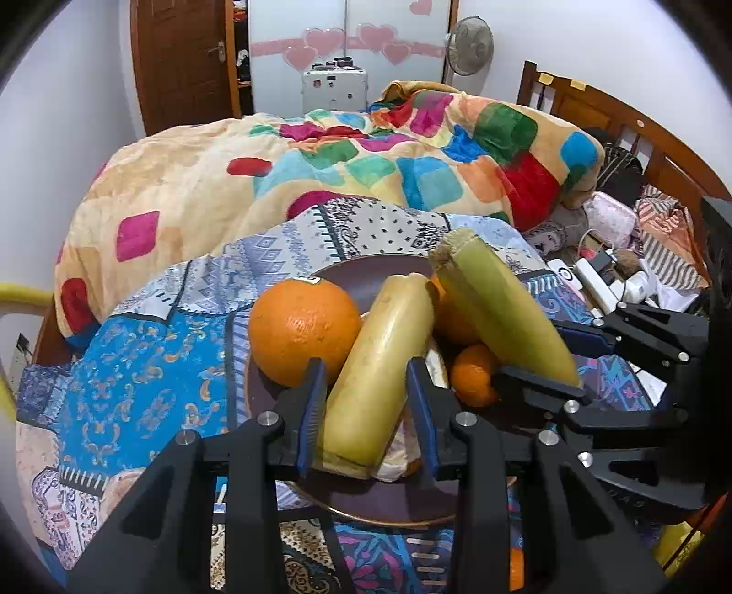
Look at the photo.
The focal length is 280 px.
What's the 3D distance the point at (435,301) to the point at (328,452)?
0.095 meters
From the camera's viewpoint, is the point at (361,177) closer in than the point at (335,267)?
no
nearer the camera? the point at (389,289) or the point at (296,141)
the point at (389,289)
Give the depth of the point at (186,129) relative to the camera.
0.598 meters
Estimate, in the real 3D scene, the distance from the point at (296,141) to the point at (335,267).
0.605 meters
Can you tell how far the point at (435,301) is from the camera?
0.152 meters
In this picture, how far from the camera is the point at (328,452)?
0.103 meters
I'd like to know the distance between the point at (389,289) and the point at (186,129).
0.861 meters
